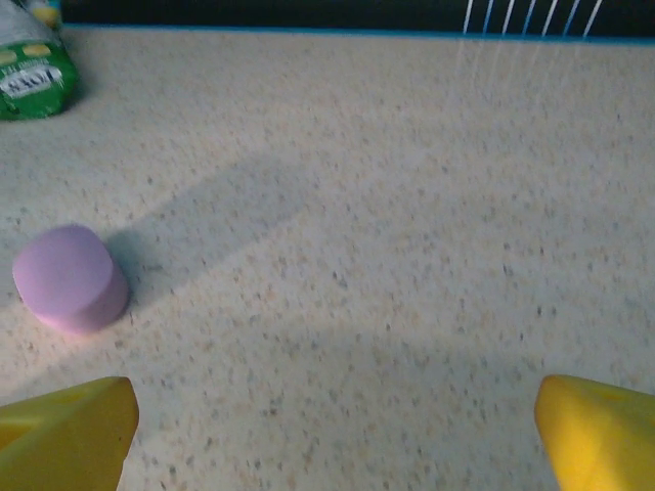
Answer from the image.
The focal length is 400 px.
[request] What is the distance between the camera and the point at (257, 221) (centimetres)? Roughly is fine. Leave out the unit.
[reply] 23
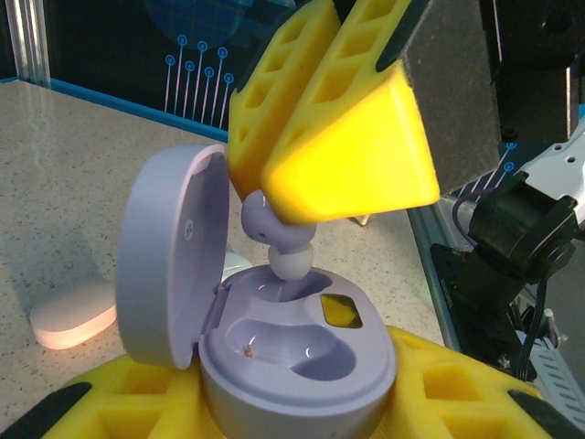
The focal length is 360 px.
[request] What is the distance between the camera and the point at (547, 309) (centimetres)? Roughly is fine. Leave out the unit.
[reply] 43
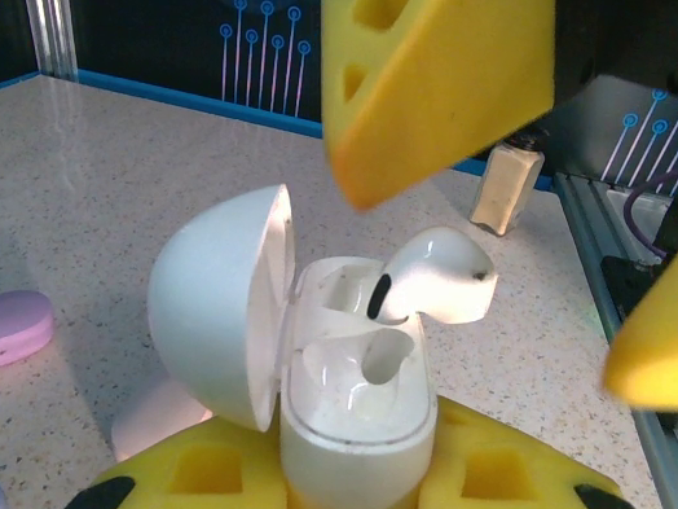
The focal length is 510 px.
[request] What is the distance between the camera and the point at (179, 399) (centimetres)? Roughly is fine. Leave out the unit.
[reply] 26
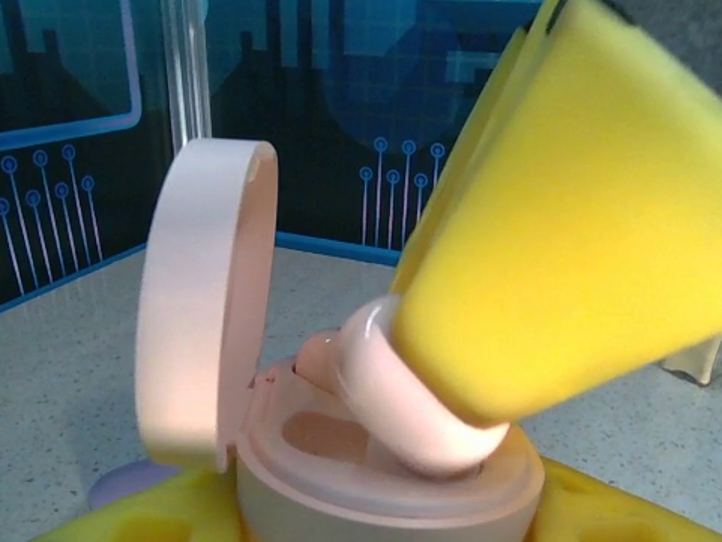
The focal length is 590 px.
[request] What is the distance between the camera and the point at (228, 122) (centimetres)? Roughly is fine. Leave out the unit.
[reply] 80
